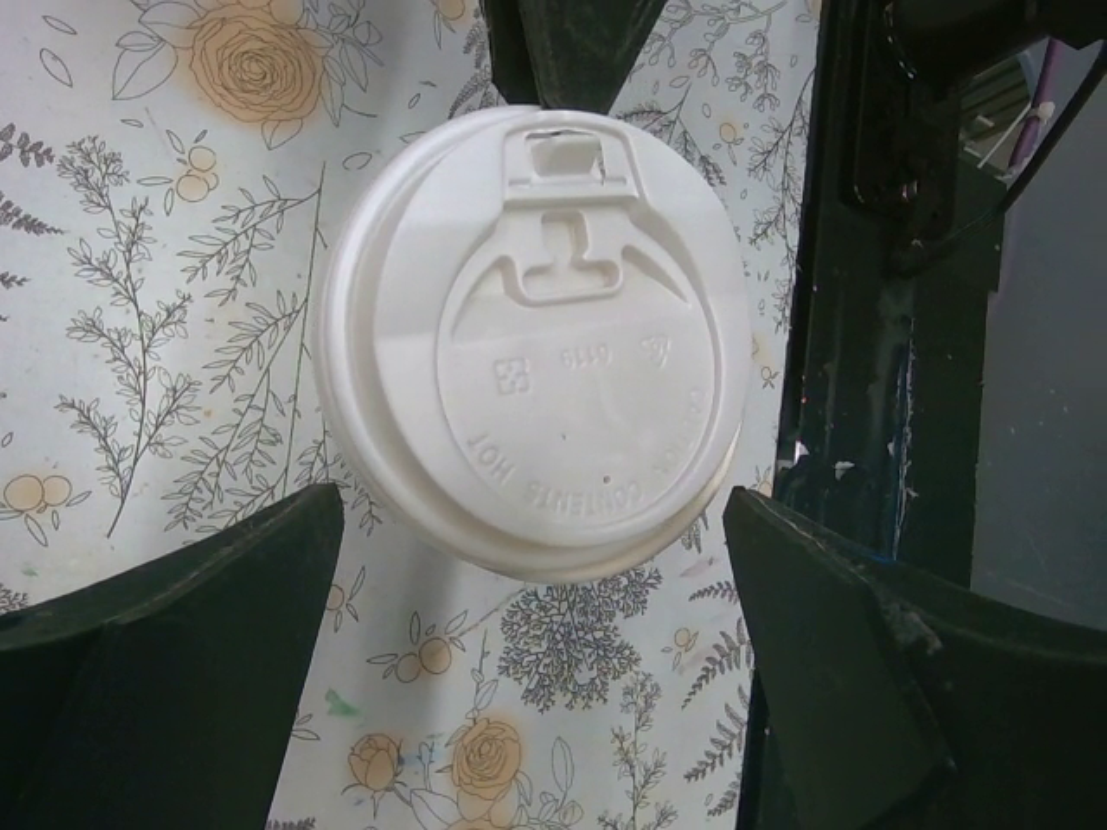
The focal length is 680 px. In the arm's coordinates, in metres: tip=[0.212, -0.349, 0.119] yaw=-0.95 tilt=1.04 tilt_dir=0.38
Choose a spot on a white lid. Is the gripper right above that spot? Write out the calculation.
White lid: at (531, 355)
Spot straight below the gripper: (533, 503)
Gap right in the picture ≈ -0.014 m
Gap up in the picture ≈ 0.026 m
Picture right, in the arm's axes = (cos(yaw), sin(yaw)) = (cos(-0.95), sin(-0.95)) = (0.582, -0.813)
Picture up, in the arm's axes = (-sin(yaw), cos(yaw)) = (0.813, 0.582)
Move = gap right × picture right + gap up × picture up = -0.014 × (0.582, -0.813) + 0.026 × (0.813, 0.582) = (0.013, 0.027) m
Goal = tip + move = (0.212, -0.349) + (0.013, 0.027) = (0.225, -0.322) m
Distance to move = √(0.013² + 0.027²) = 0.030 m
Lined up (within 0.02 m)? 0.030 ≥ 0.02, so no
